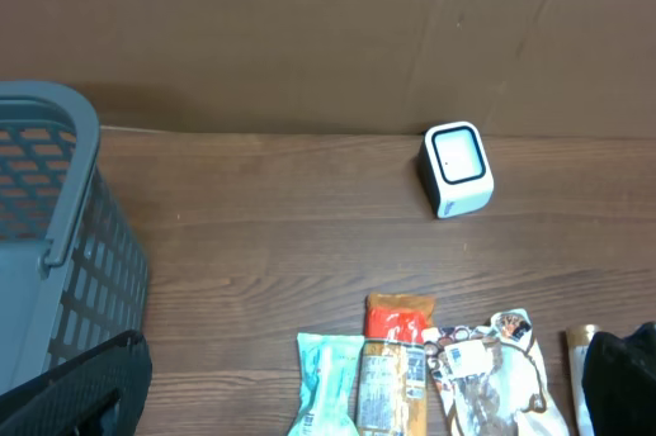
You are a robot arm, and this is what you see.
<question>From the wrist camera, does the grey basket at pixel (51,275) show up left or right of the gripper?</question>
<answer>left</answer>
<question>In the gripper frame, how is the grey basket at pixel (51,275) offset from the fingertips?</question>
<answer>left 9.0 inches, down 4.1 inches, forward 7.0 inches</answer>
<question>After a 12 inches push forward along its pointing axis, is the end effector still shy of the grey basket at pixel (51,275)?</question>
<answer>no</answer>
